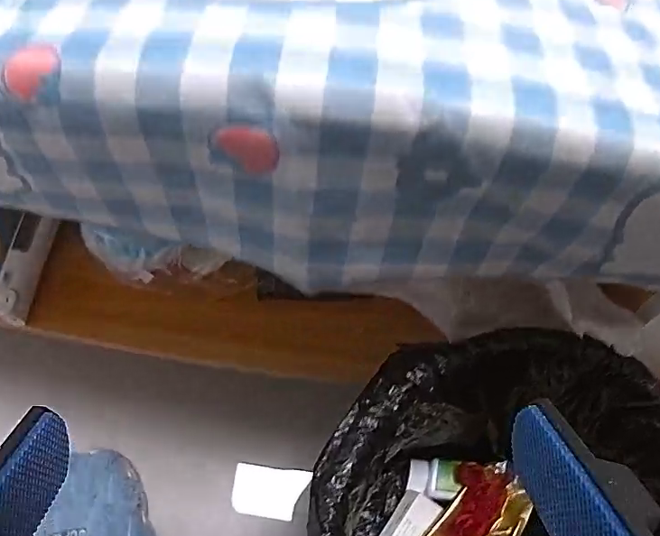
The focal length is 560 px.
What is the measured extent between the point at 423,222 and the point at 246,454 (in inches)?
16.21

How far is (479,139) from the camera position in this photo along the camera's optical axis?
16.5 centimetres

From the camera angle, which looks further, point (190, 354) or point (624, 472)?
point (190, 354)

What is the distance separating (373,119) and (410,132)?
0.012 meters

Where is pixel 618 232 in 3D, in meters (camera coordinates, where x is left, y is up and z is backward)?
(-0.113, 0.013, -0.196)

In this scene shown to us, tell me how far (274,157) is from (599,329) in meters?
0.250

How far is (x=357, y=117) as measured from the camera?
0.536 ft

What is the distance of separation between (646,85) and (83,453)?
0.571m

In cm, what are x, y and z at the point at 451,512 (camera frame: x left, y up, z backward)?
(-11.9, -23.1, -48.4)

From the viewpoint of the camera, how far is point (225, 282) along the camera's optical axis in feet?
1.452

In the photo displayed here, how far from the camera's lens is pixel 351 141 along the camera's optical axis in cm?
17.1

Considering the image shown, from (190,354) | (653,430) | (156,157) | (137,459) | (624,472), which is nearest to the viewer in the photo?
(624,472)

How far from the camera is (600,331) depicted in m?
0.322

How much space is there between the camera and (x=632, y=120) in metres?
0.166

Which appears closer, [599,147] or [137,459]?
[599,147]

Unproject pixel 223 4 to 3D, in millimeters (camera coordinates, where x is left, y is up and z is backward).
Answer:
(36, 92, -175)

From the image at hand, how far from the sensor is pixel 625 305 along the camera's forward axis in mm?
369

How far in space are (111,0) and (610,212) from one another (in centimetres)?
19.8

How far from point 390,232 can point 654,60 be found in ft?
0.430

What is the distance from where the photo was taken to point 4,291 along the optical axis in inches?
15.56

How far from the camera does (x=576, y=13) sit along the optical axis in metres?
0.192

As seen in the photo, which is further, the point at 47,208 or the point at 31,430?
the point at 47,208

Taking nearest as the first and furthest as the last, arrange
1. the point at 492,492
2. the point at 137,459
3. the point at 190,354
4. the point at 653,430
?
the point at 653,430 < the point at 190,354 < the point at 492,492 < the point at 137,459
